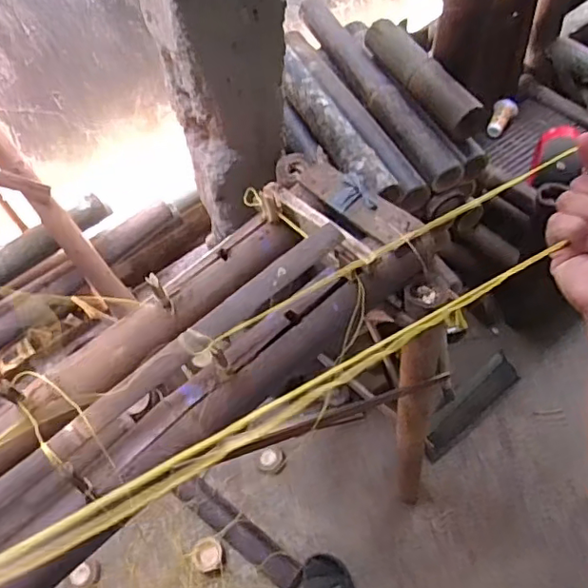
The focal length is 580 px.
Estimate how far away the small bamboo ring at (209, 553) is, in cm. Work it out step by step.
Opposite edges: (207, 537), (207, 573)
Actual span ~ 8.9 cm
Apparent span = 573 - 537 = 36 px
Distance = focal length * actual span / apparent span = 580 * 8.9 / 36 = 143.4 cm
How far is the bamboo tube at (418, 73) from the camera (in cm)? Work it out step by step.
Opposite edges: (371, 25), (477, 132)
Actual span ~ 28.0 cm
Apparent span = sqrt((477 - 371)**2 + (132 - 25)**2) = 151 px
Distance = focal length * actual span / apparent span = 580 * 28.0 / 151 = 107.5 cm
